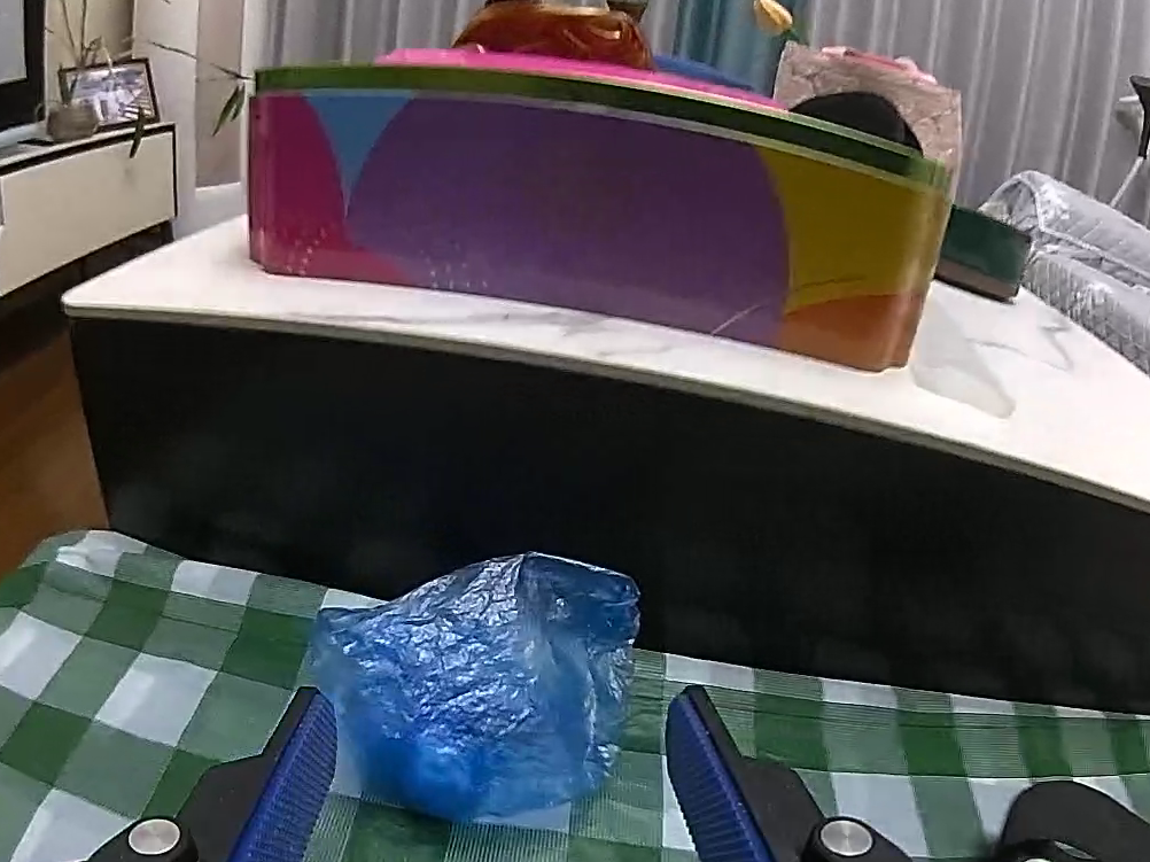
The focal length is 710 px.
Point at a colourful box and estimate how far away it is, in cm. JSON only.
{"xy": [666, 200], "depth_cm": 19.2}
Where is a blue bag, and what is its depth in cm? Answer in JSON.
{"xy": [475, 697], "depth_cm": 17.0}
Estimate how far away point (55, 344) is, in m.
1.270
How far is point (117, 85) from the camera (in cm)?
117.2
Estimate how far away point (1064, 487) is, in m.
0.174
